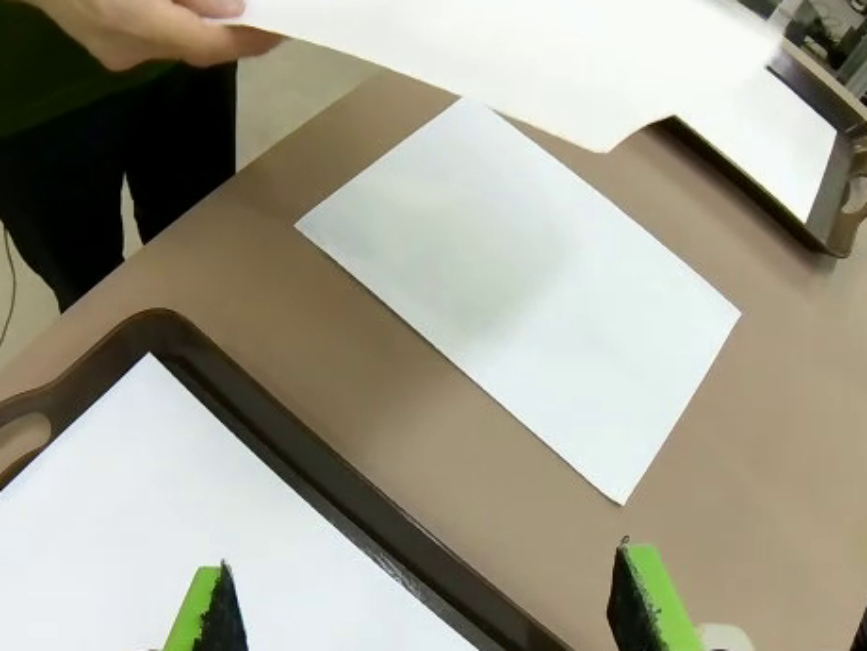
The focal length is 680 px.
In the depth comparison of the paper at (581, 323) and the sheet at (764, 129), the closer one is the paper.
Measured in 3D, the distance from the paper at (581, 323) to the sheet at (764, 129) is 0.371 m.
